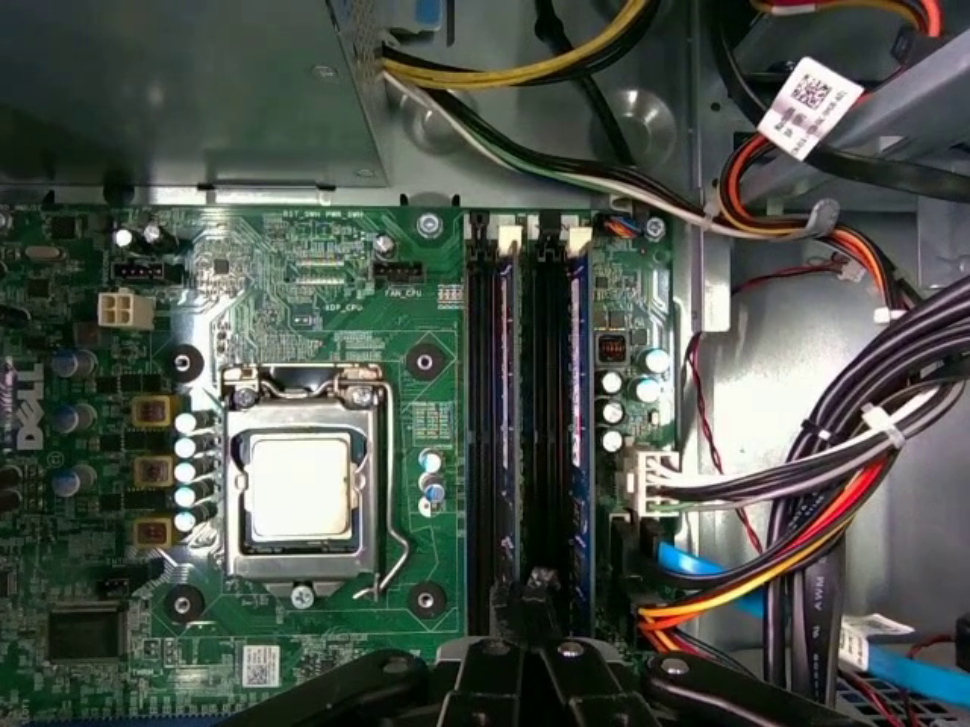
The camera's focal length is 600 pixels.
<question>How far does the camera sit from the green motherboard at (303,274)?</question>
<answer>Close to 0.189 meters.</answer>
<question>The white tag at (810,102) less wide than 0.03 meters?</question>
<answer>Yes.</answer>
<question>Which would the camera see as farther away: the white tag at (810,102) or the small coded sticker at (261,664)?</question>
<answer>the small coded sticker</answer>
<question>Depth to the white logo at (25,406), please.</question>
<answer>Close to 0.183 meters.</answer>
